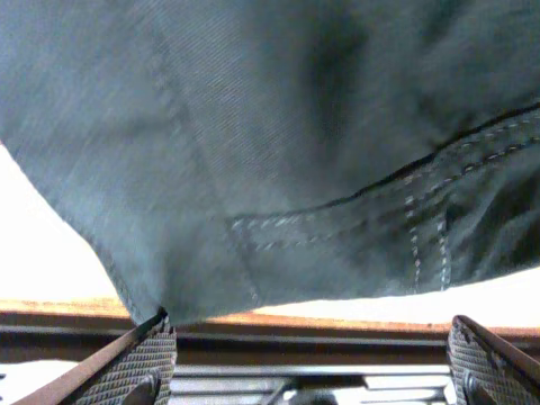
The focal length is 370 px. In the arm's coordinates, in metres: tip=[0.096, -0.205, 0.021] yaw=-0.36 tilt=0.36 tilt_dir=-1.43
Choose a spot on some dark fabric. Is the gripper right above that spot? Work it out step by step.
Dark fabric: pixel (287, 151)
Going straight down, the gripper lands at: (294, 238)
Offset right in the image: about 0.000 m
Offset up in the image: about 0.029 m
Image right, in the arm's axes = (cos(yaw), sin(yaw)) = (cos(-0.36), sin(-0.36)) = (0.936, -0.352)
Image up, in the arm's axes = (-sin(yaw), cos(yaw)) = (0.352, 0.936)
Move = offset right * image right + offset up * image up = 0.000 * (0.936, -0.352) + 0.029 * (0.352, 0.936) = (0.010, 0.027) m
Goal = tip + move = (0.096, -0.205) + (0.010, 0.027) = (0.106, -0.178) m
Length of the move = sqrt(0.010^2 + 0.027^2) = 0.029 m
Lined up (within 0.02 m)? 0.029 >= 0.02, so no
